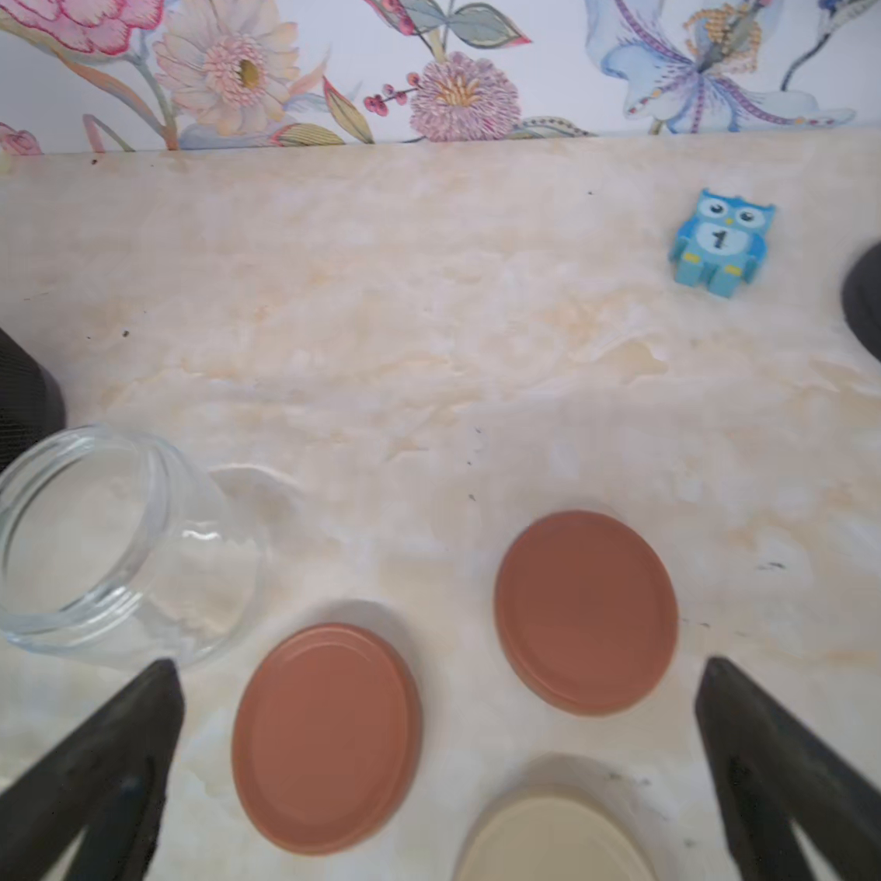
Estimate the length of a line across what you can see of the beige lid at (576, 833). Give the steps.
Actual size ≈ 6.5 cm
Endpoints: (468, 833), (635, 833)
Size in the image = 635 − 468 = 167 px
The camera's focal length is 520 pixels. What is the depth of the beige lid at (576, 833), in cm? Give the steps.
Distance = focal length × actual size / size in the image = 520 × 6.5 / 167 = 20.2 cm
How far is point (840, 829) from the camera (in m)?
0.064
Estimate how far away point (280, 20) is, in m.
0.391
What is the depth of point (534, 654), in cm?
23.6
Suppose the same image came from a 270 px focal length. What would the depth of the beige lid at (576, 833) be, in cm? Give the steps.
Distance = focal length × actual size / size in the image = 270 × 6.5 / 167 = 10.5 cm
